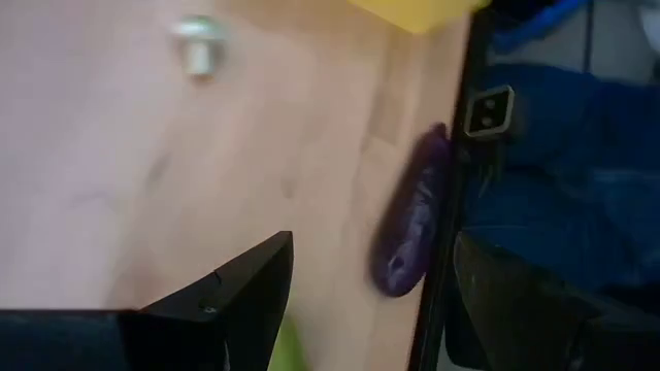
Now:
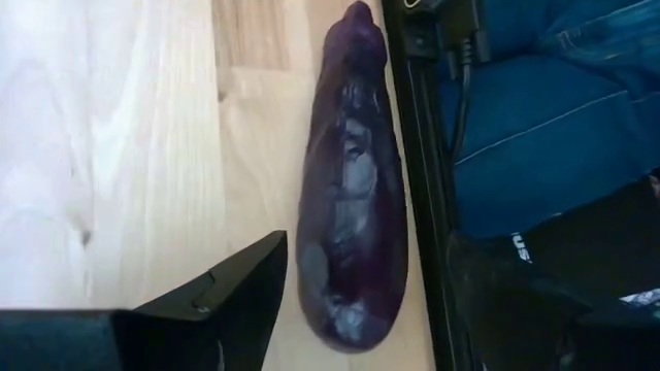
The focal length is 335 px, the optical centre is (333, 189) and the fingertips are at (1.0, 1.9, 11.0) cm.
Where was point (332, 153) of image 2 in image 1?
[409, 197]
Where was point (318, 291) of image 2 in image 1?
[386, 259]
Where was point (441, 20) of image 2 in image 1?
[481, 147]
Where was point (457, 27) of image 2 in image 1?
[488, 155]
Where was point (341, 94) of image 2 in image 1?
[422, 172]
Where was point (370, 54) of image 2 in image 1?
[441, 156]
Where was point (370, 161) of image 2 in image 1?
[428, 209]
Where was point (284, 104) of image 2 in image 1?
[389, 162]
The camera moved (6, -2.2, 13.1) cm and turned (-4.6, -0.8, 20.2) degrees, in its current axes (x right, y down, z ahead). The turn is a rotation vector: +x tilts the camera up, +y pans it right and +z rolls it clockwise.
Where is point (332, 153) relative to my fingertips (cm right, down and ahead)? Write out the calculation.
Match in image 1: (409, 197)
Lens distortion: small
Without the rotation = (409, 197) rotated by (4.6, 0.8, -20.2) degrees = (408, 143)
Shift in x = 408 - 332 = 76 px
Pixels from centre = 408 - 333 = 75 px
Depth = (focal length * move right - pixels from centre * move ahead) / shift = (335 * 6 - 75 * 13.1) / 76 = (2010 - 982.5) / 76 = 1027.5 / 76 = 13.5 cm
Right of the camera = (x - centre x) * depth / focal length = (332 - 333) * 13.5 / 335 = 0.0 cm
Down from the camera = (y - centre y) * depth / focal length = (153 - 189) * 13.5 / 335 = -1.5 cm
Offset = (right, down, depth) - fingertips = (0.0, -1.5, 13.5) - (1.0, 1.9, 11.0) = (-1.0, -3.4, 2.5) cm
Between the fingers? no
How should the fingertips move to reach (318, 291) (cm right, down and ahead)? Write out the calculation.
Match in image 1: (386, 259)
Lens distortion: small
Without the rotation = (386, 259) rotated by (4.6, 0.8, -20.2) degrees = (406, 209)
Shift in x = 406 - 318 = 88 px
Pixels from centre = 406 - 333 = 73 px
Depth = (focal length * move right - pixels from centre * move ahead) / shift = (335 * 6 - 73 * 13.1) / 88 = (2010 - 956.3) / 88 = 1053.7 / 88 = 12.0 cm
Right of the camera = (x - centre x) * depth / focal length = (318 - 333) * 12.0 / 335 = -0.5 cm
Down from the camera = (y - centre y) * depth / focal length = (291 - 189) * 12.0 / 335 = 3.7 cm
Offset = (right, down, depth) - fingertips = (-0.5, 3.7, 12.0) - (1.0, 1.9, 11.0) = (-1.5, 1.8, 1.0) cm
Between the fingers? no
